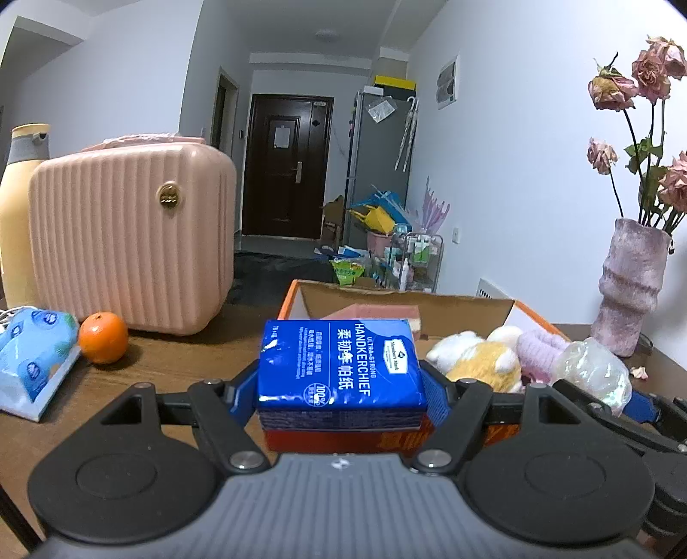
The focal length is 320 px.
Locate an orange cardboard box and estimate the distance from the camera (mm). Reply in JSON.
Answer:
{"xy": [292, 297], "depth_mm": 360}

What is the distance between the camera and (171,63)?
188.2 centimetres

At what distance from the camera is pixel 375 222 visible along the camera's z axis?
2.559m

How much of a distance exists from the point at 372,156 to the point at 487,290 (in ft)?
6.136

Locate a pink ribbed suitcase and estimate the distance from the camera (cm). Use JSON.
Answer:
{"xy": [133, 241], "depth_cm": 31.1}

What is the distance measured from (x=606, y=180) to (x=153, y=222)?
1053mm

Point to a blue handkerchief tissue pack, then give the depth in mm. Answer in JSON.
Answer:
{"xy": [339, 366], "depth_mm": 134}

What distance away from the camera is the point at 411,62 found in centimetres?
275.0

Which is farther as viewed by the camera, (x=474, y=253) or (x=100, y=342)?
(x=474, y=253)

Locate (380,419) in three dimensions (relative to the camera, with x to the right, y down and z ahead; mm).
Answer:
(16, 55, 125)

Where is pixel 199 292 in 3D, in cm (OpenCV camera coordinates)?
(-16.4, 0.6, 34.5)

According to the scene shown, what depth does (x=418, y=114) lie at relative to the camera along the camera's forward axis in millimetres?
2525

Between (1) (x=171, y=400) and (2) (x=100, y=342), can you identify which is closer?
(1) (x=171, y=400)

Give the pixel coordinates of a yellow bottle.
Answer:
(17, 215)

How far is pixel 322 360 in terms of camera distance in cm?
13.6

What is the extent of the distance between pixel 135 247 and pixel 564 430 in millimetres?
396

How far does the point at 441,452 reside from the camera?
6.2cm

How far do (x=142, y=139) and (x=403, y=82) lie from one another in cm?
301.9

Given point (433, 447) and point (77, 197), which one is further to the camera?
point (77, 197)

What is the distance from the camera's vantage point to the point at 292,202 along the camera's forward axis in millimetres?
4568

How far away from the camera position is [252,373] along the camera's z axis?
0.418ft
